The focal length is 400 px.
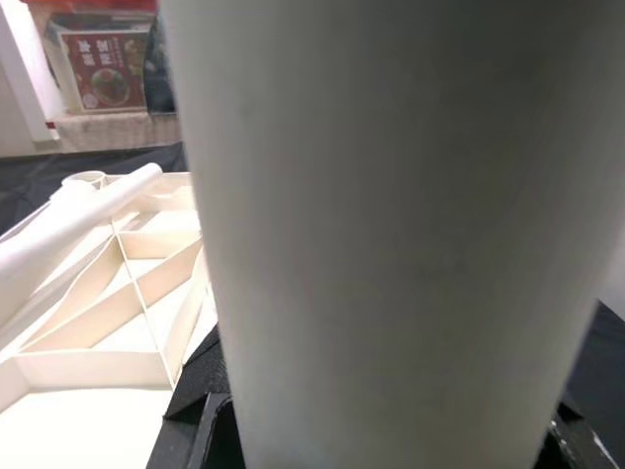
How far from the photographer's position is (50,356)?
27.8 centimetres

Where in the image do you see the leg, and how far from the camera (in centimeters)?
(392, 195), 4.5 centimeters

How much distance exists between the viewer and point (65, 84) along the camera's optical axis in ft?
3.105

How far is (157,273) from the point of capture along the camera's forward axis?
358 mm

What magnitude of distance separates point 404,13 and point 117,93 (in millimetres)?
1083

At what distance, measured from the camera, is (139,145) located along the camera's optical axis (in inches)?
38.66

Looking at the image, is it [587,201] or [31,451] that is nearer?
[587,201]

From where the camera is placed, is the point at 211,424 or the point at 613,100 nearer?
the point at 613,100

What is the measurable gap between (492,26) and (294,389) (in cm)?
5.2

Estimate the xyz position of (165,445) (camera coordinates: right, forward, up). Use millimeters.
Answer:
(-23, 62, -33)

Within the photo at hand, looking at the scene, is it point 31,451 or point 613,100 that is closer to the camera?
point 613,100

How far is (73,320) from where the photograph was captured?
1.002ft

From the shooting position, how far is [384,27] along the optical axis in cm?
4.0

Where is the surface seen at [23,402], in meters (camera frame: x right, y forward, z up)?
(-0.201, 0.280, -0.116)

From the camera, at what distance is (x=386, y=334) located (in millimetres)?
51

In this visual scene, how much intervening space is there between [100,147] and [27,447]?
2.838 feet

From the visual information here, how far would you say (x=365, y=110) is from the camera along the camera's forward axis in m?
0.043

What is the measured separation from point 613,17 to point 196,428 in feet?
0.249
